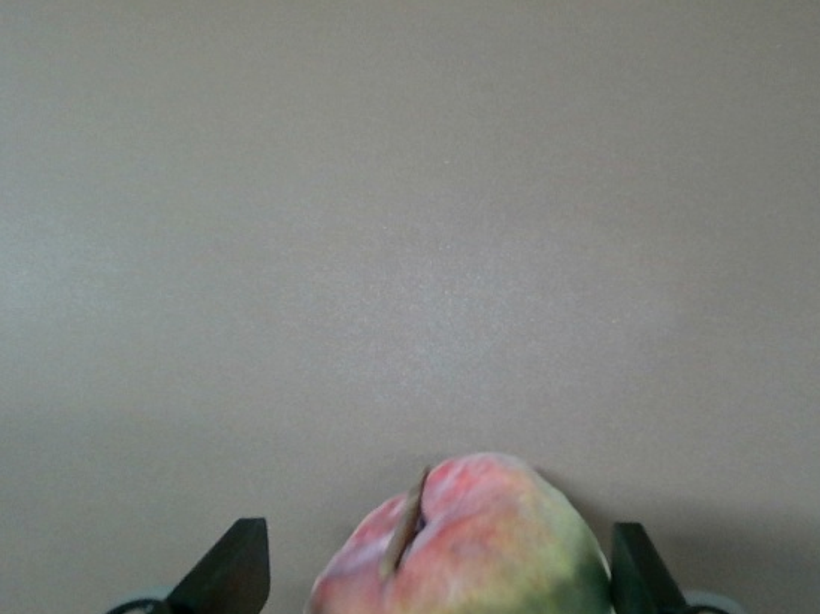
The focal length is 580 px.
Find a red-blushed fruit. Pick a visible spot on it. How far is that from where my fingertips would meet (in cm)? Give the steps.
Where the fingertips would meet: pixel (443, 535), depth ~ 16.4 cm
Red-blushed fruit: pixel (496, 595), depth ~ 12.3 cm
Ahead = object depth - fingertip depth = 12.3 - 16.4 = -4.1 cm
Right of the fingertips ~ 1.4 cm
Down from the fingertips ~ -0.2 cm
Straight-line distance = sqrt(ahead**2 + right**2 + down**2) = sqrt((-4.1)**2 + 1.4**2 + (-0.2)**2) = 4.3 cm
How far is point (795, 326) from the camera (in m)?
0.186
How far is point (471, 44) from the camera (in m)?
0.220
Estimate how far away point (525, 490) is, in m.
0.146
